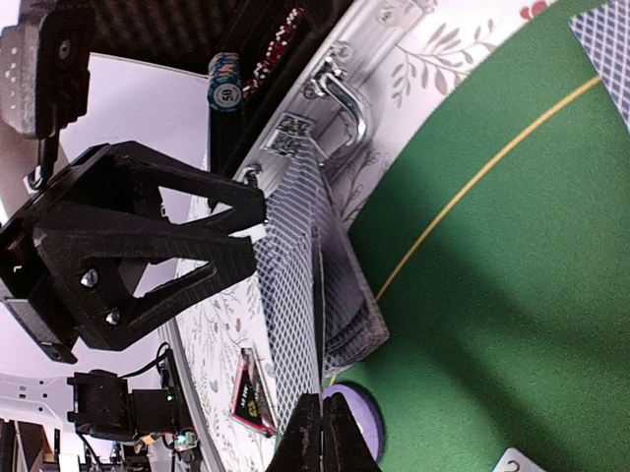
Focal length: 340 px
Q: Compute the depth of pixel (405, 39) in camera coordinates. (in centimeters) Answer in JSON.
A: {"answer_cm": 14.6}
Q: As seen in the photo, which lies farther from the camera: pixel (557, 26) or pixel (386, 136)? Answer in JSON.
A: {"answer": "pixel (386, 136)"}
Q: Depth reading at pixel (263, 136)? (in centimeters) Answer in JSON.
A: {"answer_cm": 18.6}
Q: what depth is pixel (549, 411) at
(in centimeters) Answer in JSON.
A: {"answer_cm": 7.2}
